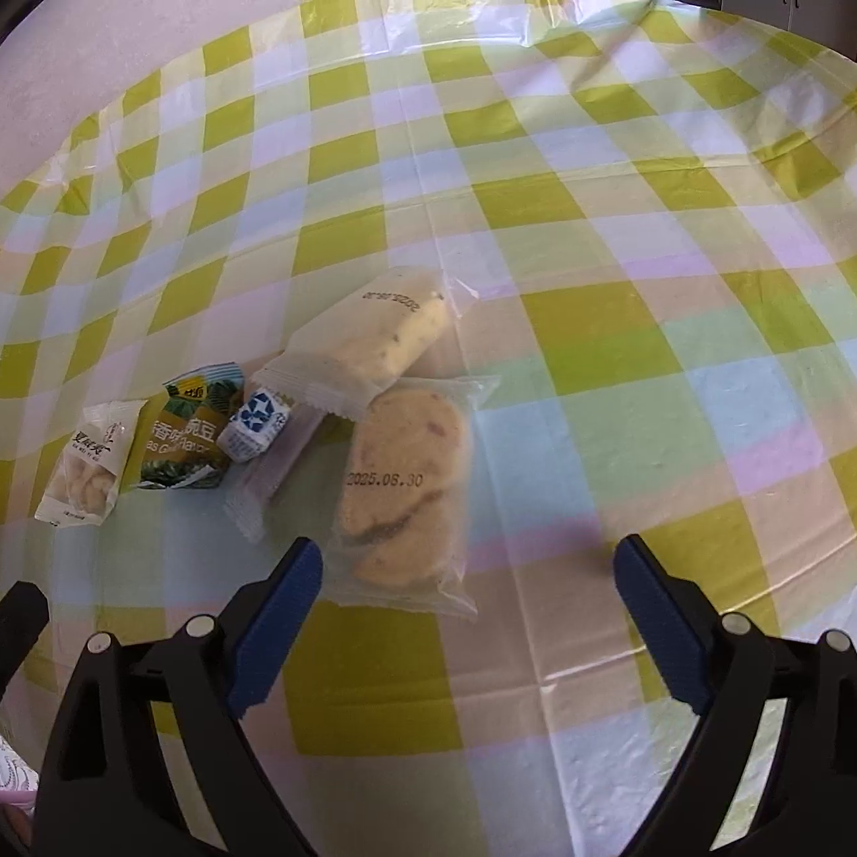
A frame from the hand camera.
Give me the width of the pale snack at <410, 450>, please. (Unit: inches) Around 1.7 in across.
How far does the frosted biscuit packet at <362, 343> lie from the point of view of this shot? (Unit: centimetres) 12.8 cm.
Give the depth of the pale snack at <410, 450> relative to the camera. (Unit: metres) Roughly 0.121 m.
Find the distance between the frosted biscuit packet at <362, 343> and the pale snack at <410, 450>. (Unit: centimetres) 3.9 cm
